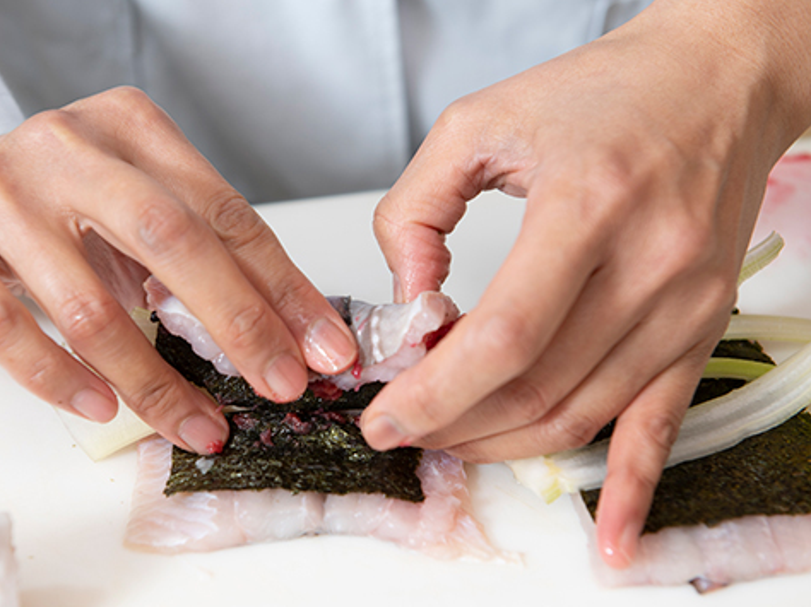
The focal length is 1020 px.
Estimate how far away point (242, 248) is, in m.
0.282
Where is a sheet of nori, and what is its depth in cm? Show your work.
Location: (286, 441)
Edges: (159, 353), (420, 483)
Span in the image = √((420 − 159)² + (483 − 353)²) = 292 px
Actual span ≈ 8.7 cm
Depth = focal length × actual span ÷ span in the image = 1020 × 8.7 ÷ 292 = 30.4 cm
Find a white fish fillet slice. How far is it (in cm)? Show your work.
Location: (303, 513)
Edges: (132, 506), (515, 558)
Span in the image = √((515 − 132)² + (558 − 506)²) = 387 px
Actual span ≈ 11.2 cm
Depth = focal length × actual span ÷ span in the image = 1020 × 11.2 ÷ 387 = 29.5 cm
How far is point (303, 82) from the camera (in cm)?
42.8
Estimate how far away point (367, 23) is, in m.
0.402
